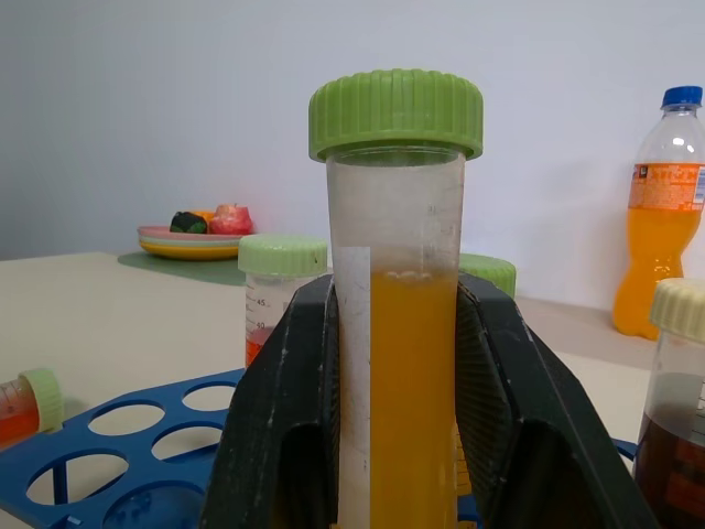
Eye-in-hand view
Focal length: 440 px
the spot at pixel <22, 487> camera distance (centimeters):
13
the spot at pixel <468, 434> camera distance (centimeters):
8
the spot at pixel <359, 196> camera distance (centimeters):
8
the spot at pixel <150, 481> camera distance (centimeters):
14
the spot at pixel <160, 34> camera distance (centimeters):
81
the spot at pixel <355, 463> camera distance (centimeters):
8
